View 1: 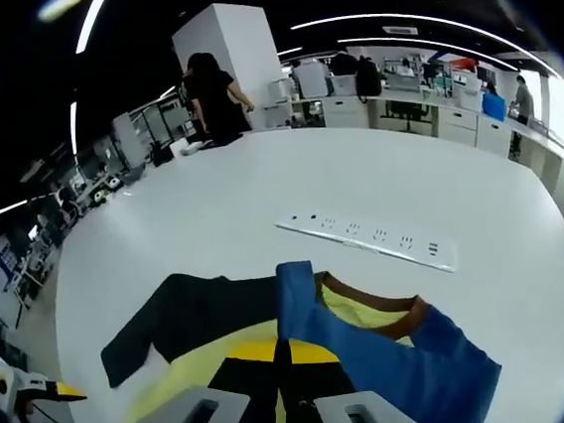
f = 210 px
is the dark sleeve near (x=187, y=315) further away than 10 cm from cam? yes
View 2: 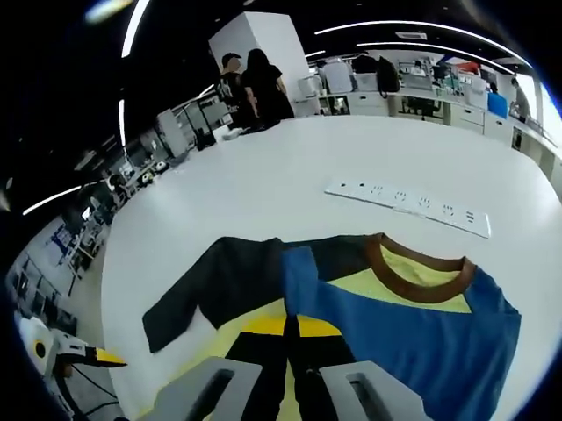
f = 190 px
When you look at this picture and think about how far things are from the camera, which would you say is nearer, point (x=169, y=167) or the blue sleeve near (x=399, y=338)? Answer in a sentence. Of point (x=169, y=167) and the blue sleeve near (x=399, y=338), the lower depth value goes to the blue sleeve near (x=399, y=338).
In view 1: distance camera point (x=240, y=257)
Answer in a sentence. Relative to the camera, point (x=240, y=257) sits at a depth of 32.3 cm.
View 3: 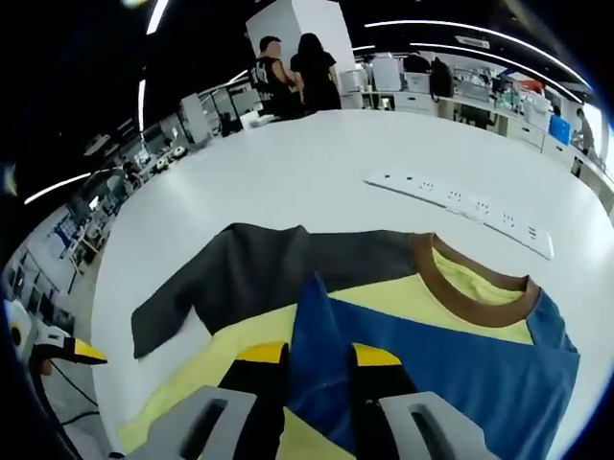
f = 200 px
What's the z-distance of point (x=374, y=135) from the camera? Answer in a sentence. From the viewpoint of this photo, point (x=374, y=135) is 44.9 cm away.
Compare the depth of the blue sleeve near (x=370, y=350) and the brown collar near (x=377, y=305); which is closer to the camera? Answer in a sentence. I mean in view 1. Between the blue sleeve near (x=370, y=350) and the brown collar near (x=377, y=305), the one more in the foreground is the blue sleeve.
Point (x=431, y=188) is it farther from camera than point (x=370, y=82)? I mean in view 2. no
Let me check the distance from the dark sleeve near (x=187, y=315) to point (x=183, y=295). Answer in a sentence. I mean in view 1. Between the dark sleeve near (x=187, y=315) and point (x=183, y=295), the distance is 3.9 cm.
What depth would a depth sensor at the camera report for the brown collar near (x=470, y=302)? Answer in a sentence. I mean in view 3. From where the picture was taken, the brown collar near (x=470, y=302) is about 12.8 cm away.
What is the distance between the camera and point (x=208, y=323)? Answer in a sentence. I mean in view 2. Point (x=208, y=323) has a depth from the camera of 20.3 cm.
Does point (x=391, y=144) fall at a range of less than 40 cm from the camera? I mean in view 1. no
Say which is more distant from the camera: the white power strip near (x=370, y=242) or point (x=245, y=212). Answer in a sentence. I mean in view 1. Of the two, the white power strip near (x=370, y=242) and point (x=245, y=212), the farther is point (x=245, y=212).
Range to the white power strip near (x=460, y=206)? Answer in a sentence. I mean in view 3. As far as I can tell, the white power strip near (x=460, y=206) is 21.2 cm from the camera.
